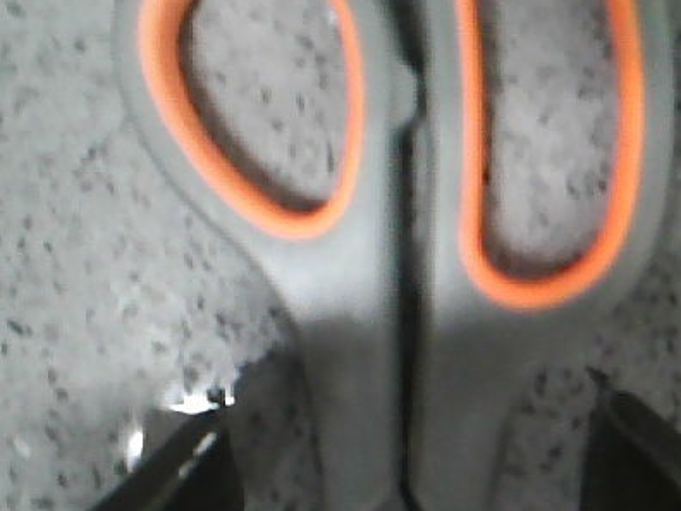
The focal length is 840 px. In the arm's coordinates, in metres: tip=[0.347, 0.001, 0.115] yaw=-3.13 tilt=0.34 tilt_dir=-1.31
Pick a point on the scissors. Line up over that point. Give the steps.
Scissors: pixel (398, 360)
Going straight down, the gripper lands at: (428, 467)
Offset right in the picture ≈ -0.004 m
Offset up in the picture ≈ 0.014 m
Picture right, in the arm's axes = (cos(yaw), sin(yaw)) = (cos(-3.13), sin(-3.13)) = (-1.000, -0.012)
Picture up, in the arm's axes = (-sin(yaw), cos(yaw)) = (0.012, -1.000)
Move = offset right · picture right + offset up · picture up = -0.004 · (-1.000, -0.012) + 0.014 · (0.012, -1.000) = (0.004, -0.014) m
New position = tip + move = (0.347, 0.001) + (0.004, -0.014) = (0.351, -0.013) m
Distance to move = √(0.004² + (-0.014)²) = 0.015 m
Lined up before the move (within 0.02 m)? 0.015 < 0.02, so yes
